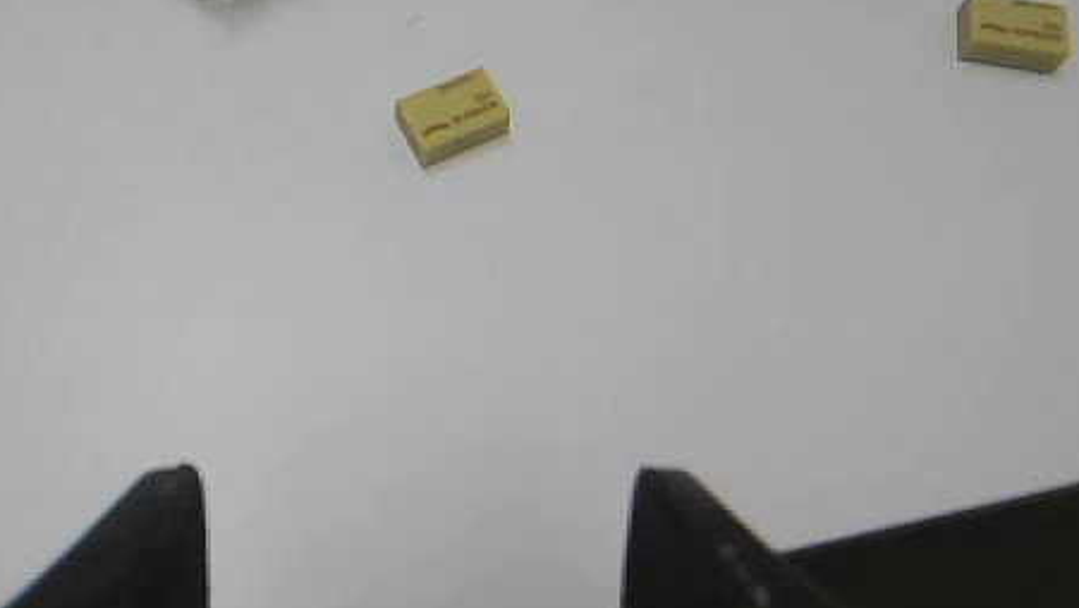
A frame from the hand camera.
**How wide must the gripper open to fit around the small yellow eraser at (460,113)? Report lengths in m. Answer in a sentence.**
It's about 0.023m across.

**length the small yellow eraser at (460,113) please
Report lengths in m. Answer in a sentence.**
I'd say 0.033m.

